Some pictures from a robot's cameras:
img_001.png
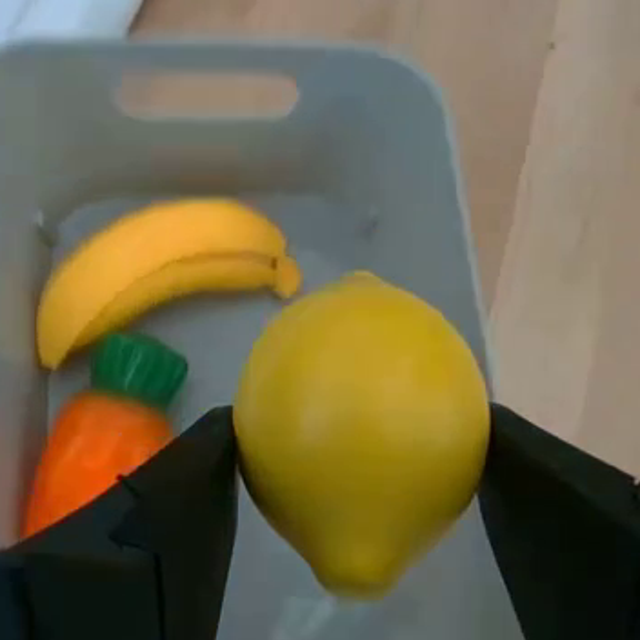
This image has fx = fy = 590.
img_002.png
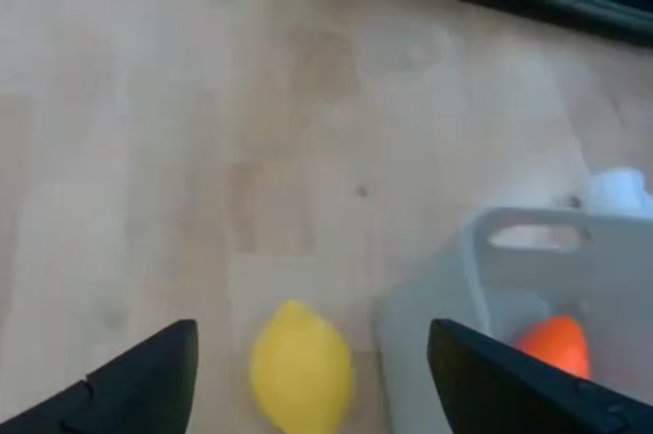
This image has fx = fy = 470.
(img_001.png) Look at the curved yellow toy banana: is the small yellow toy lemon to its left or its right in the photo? right
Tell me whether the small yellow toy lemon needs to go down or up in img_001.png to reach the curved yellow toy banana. up
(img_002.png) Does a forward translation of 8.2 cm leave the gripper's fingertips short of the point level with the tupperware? Yes.
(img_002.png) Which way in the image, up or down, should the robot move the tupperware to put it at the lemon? down
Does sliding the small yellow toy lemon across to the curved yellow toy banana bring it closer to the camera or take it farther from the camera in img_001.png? farther
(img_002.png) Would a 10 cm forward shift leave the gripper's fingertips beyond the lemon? Yes.
